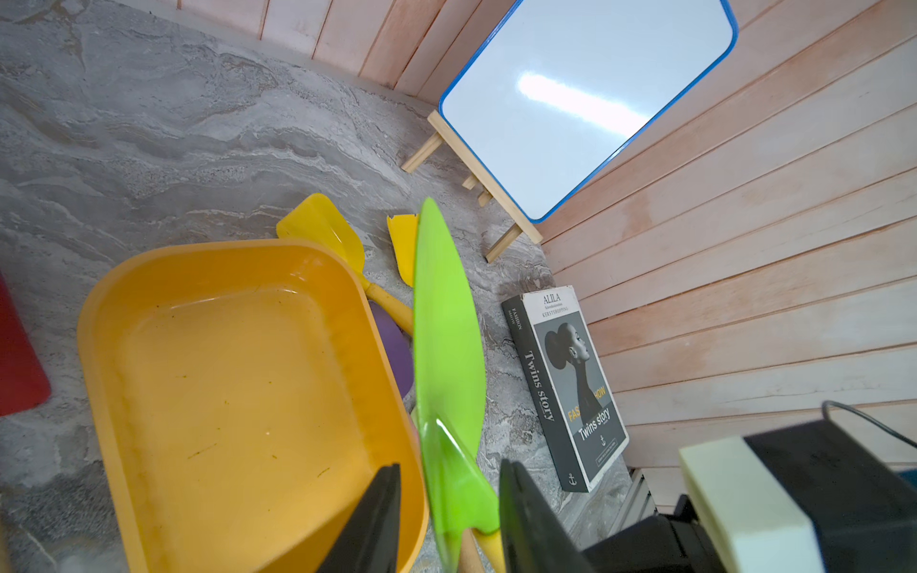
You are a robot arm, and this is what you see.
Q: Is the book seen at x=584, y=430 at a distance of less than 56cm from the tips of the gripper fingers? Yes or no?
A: yes
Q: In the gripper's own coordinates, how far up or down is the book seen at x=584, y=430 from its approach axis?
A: 29.4cm down
